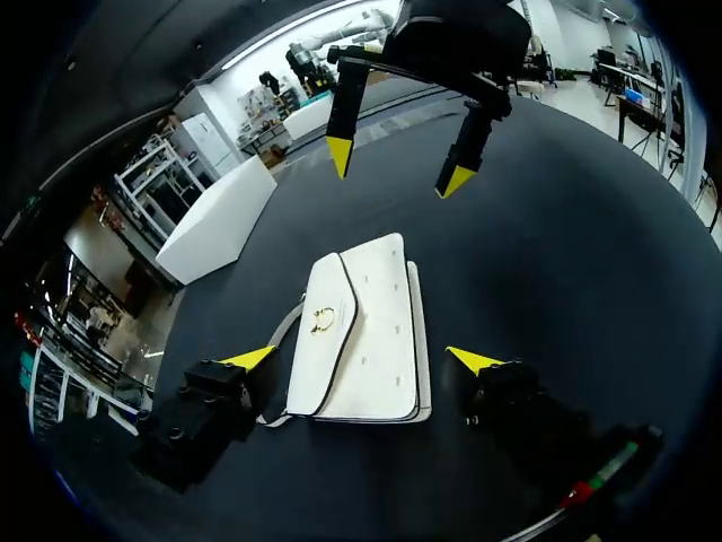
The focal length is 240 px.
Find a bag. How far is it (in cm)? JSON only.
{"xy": [361, 326], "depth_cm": 22.1}
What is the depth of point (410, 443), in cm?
17.7
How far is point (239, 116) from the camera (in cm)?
401.0
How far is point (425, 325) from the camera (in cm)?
25.1
